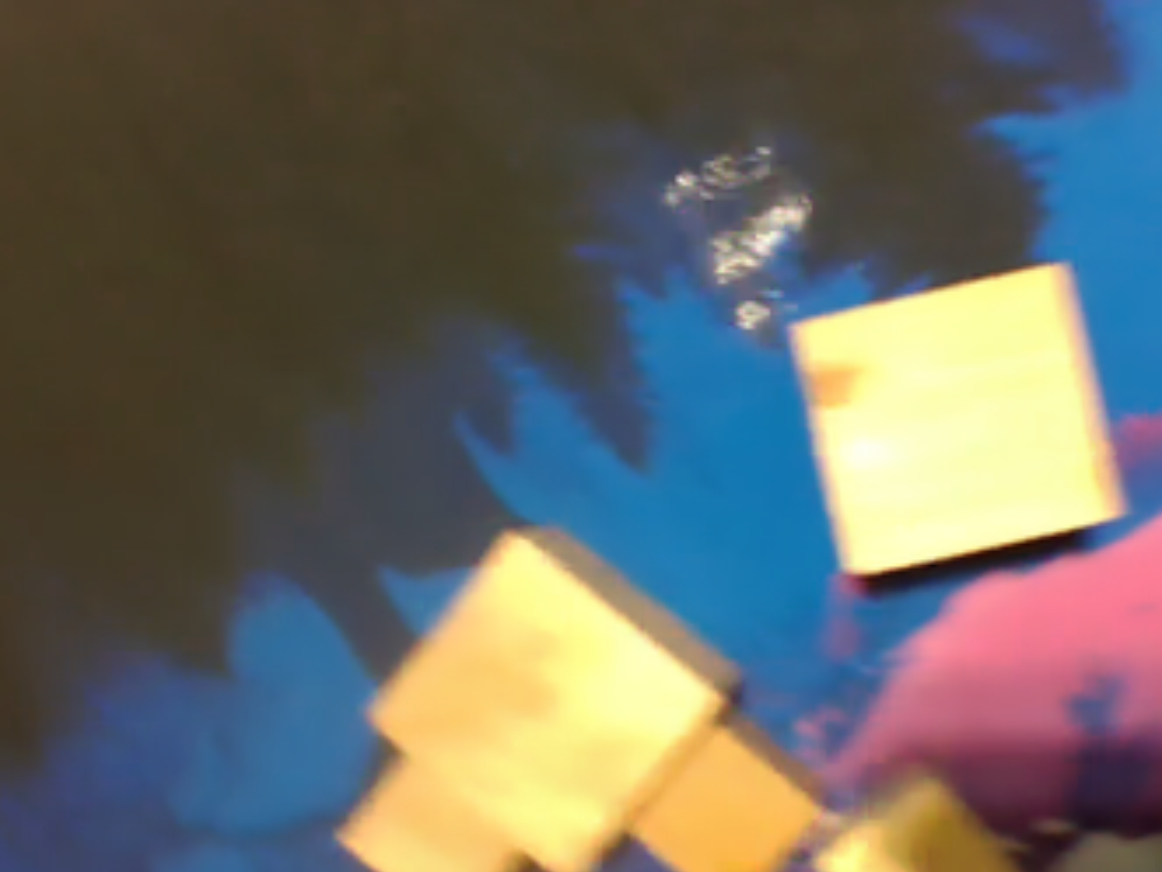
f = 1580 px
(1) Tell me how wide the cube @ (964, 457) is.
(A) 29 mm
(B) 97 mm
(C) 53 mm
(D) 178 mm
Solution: C
